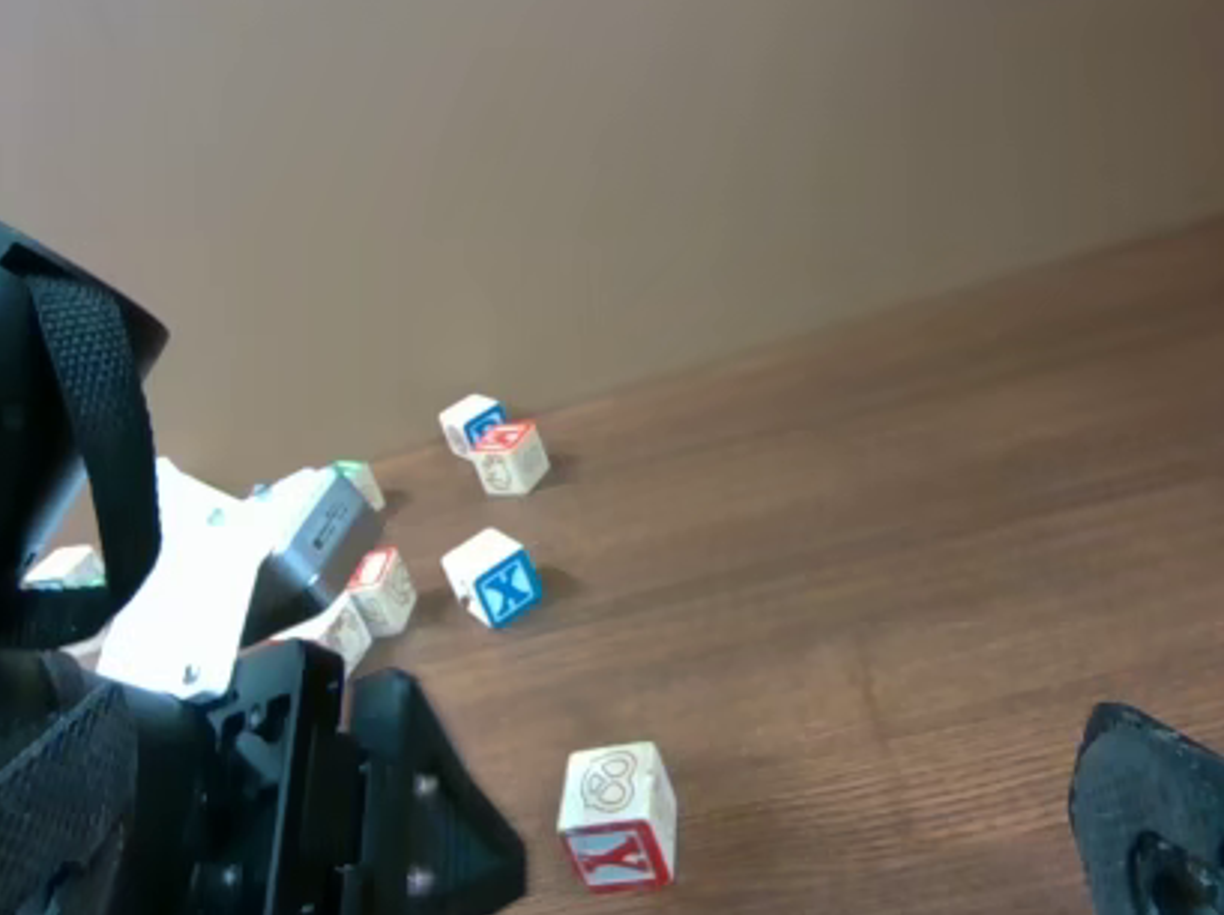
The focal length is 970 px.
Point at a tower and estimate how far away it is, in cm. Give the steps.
Location: (620, 817)
Endpoints: (561, 816), (677, 816)
Span in pixels = 677 - 561 = 116 px
Actual span ≈ 3.6 cm
Depth = focal length × actual span / span in pixels = 970 × 3.6 / 116 = 30.1 cm
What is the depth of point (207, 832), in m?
0.193
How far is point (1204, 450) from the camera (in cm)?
40.7
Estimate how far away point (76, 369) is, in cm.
16.6
